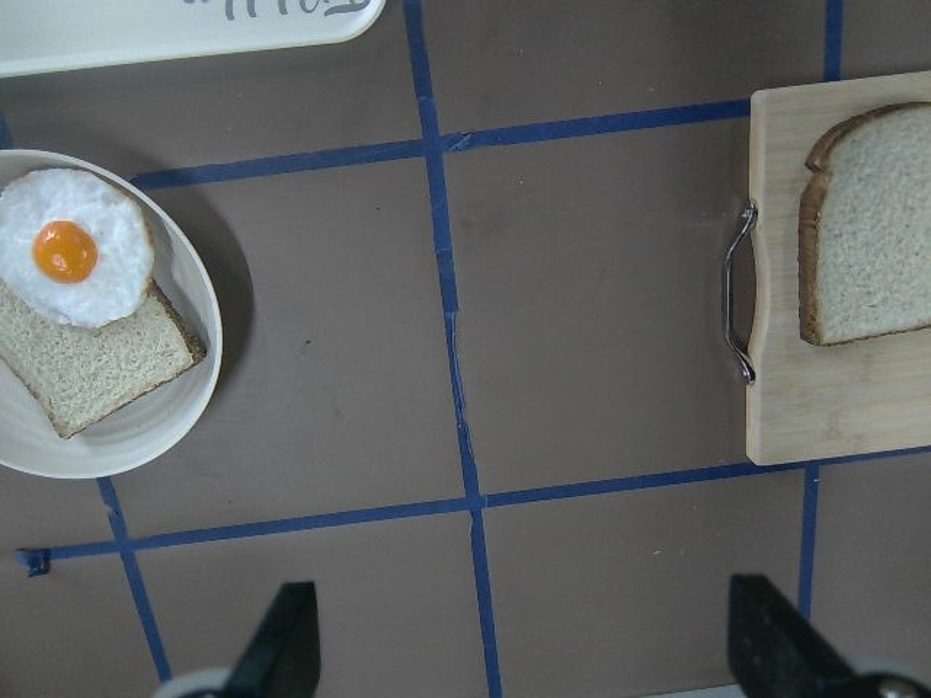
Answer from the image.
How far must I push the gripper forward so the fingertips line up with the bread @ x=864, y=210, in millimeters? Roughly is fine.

~246 mm

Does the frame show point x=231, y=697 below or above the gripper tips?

below

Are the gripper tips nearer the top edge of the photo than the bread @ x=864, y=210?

no

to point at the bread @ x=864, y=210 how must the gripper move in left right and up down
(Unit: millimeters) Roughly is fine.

217 mm right / 112 mm up

